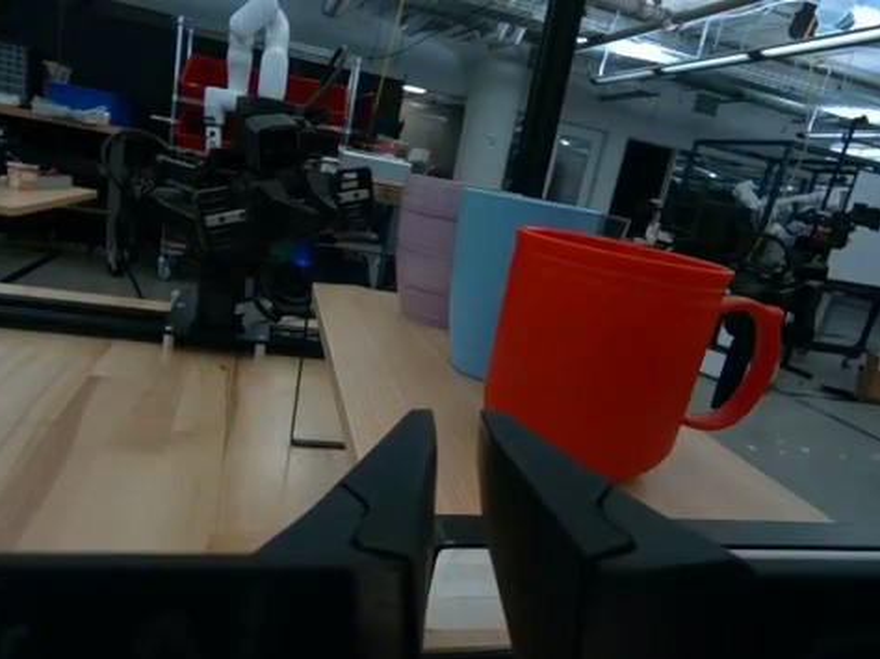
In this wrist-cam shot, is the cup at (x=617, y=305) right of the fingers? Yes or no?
Yes

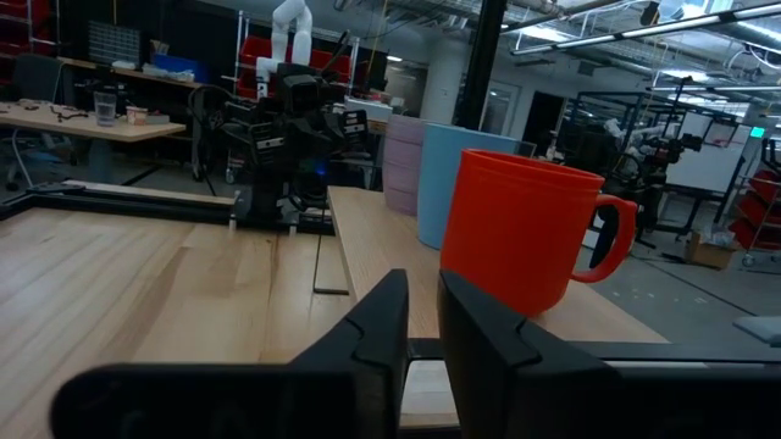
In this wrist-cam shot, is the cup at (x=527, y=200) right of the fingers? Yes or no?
Yes

